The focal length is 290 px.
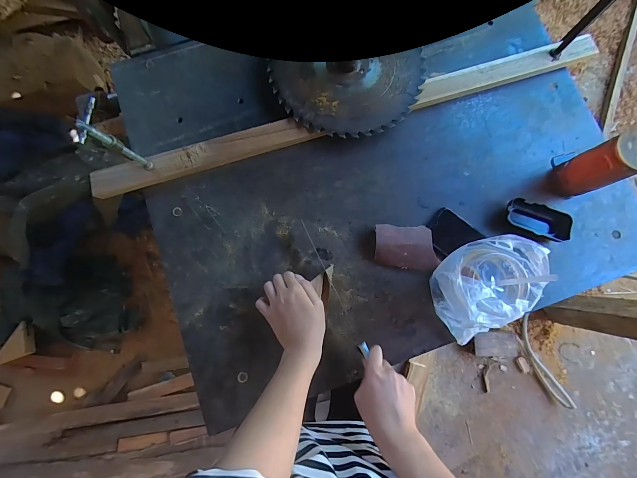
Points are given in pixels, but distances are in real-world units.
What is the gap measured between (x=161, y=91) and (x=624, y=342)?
1.858 m

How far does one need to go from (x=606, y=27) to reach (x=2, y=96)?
2872mm

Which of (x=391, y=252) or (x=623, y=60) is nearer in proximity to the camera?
(x=391, y=252)

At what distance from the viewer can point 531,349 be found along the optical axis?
1.168m

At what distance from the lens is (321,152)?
1.731 feet

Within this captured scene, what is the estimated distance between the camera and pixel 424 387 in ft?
3.748

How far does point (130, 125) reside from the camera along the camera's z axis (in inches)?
21.24

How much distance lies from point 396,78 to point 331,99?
0.129 m

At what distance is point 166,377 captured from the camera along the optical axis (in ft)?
3.618

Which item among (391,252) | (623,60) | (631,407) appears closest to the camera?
(391,252)

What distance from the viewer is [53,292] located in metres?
1.060

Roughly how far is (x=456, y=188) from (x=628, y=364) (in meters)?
1.368

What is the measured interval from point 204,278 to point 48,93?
51.43 inches

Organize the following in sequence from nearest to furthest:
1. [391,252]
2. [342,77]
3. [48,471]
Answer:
[391,252] < [342,77] < [48,471]

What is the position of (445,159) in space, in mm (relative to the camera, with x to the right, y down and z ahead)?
(236, -148, 533)

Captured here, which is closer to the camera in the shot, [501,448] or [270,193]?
[270,193]

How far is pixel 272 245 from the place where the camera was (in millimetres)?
505

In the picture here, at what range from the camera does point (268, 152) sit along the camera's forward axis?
52.8 cm

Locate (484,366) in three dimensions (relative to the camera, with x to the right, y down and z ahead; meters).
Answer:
(0.679, 0.520, 1.172)

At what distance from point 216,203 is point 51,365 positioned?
3.828 ft

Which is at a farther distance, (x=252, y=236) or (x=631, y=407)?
(x=631, y=407)

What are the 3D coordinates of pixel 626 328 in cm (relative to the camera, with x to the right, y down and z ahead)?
(93.7, 27.1, 87.4)

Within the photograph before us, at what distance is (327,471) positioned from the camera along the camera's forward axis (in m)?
0.320
